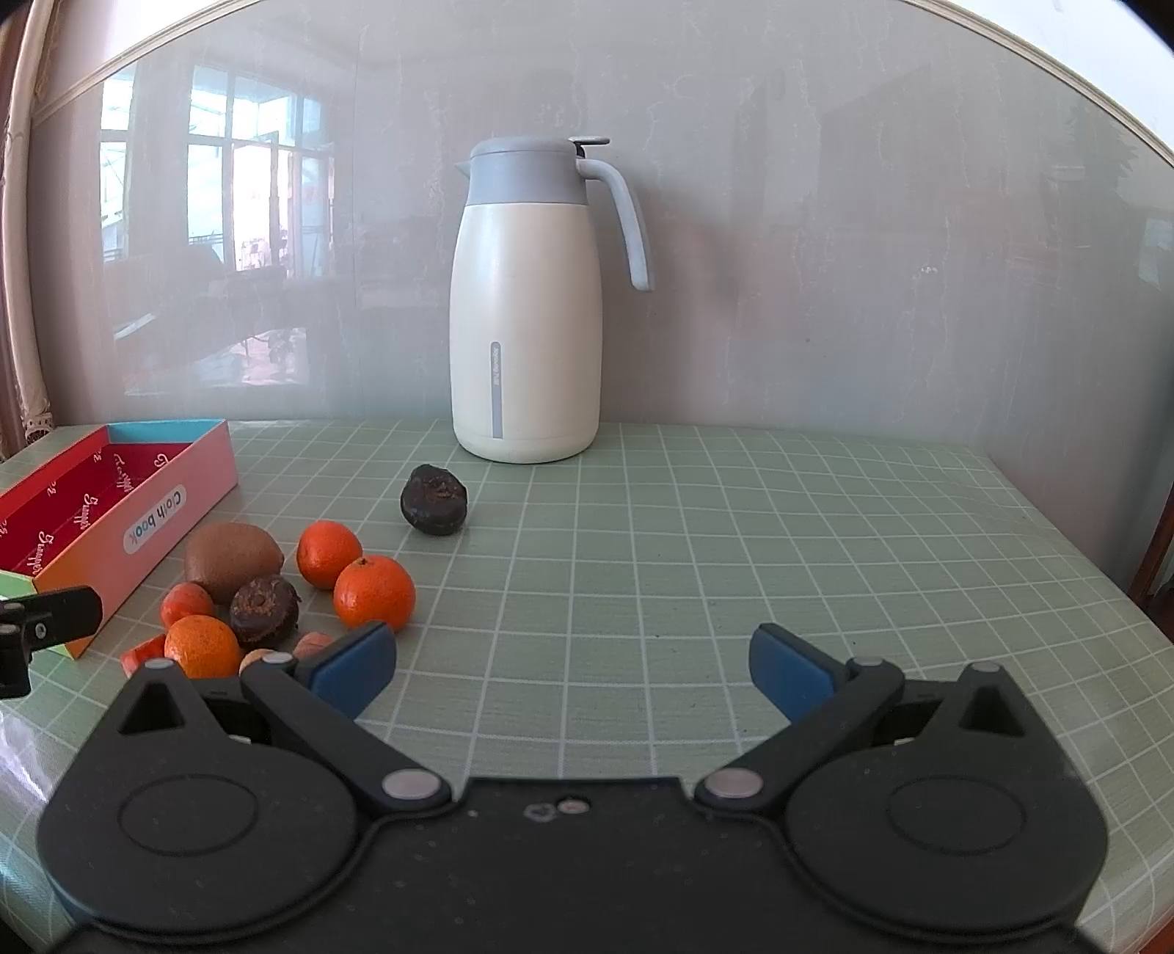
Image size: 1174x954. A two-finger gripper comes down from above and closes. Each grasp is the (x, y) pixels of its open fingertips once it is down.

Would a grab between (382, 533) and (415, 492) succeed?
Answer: No

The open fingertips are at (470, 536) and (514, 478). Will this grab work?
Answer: No

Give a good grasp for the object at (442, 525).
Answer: [[389, 519], [483, 508]]

